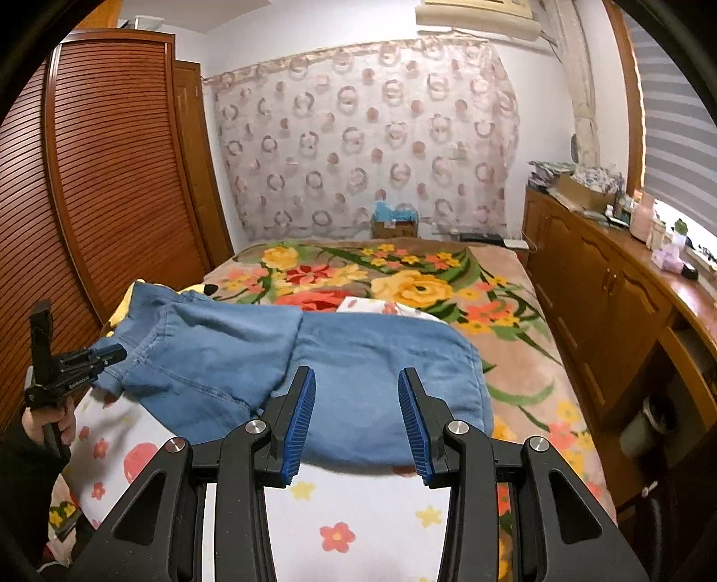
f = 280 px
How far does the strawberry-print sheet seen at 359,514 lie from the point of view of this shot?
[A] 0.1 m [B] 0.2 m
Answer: [B] 0.2 m
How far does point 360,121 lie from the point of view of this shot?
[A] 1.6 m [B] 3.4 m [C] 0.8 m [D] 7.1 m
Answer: [A] 1.6 m
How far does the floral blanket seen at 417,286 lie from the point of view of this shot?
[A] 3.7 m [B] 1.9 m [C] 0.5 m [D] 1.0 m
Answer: [D] 1.0 m
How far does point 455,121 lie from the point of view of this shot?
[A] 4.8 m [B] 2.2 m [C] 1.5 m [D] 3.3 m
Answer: [C] 1.5 m
